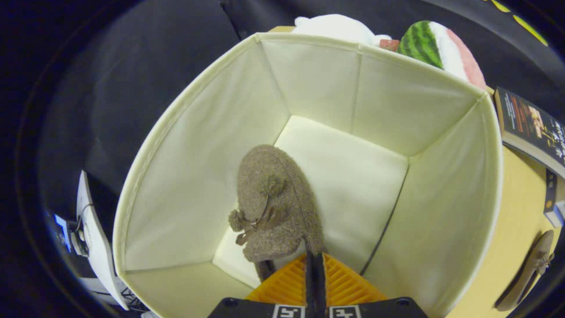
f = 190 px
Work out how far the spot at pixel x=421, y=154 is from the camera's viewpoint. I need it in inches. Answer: 6.5
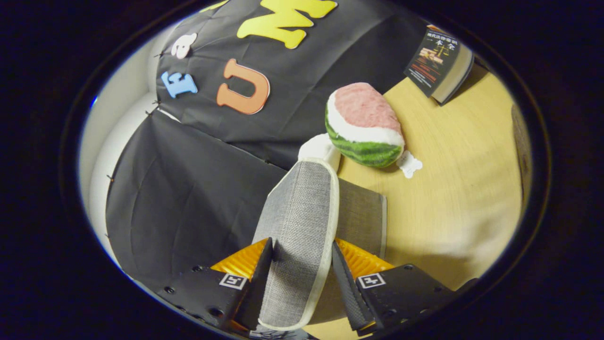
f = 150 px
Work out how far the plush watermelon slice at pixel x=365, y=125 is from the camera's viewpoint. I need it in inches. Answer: 9.3
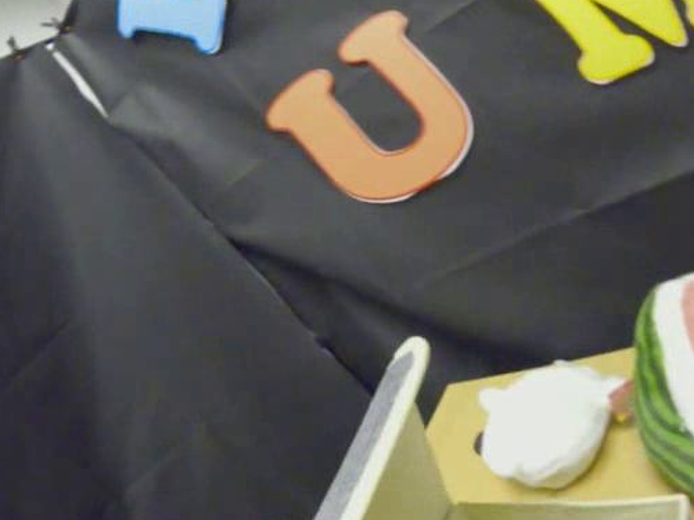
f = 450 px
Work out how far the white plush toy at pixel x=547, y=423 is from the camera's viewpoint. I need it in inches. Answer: 16.3
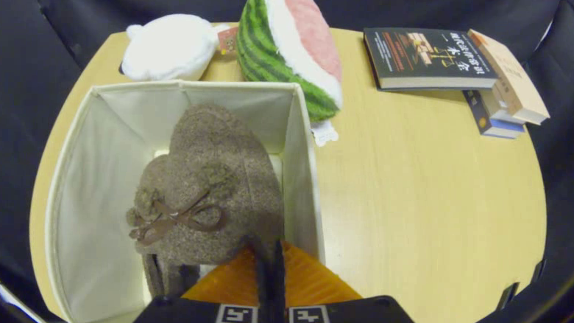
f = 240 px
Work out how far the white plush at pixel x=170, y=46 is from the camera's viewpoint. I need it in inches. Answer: 10.7
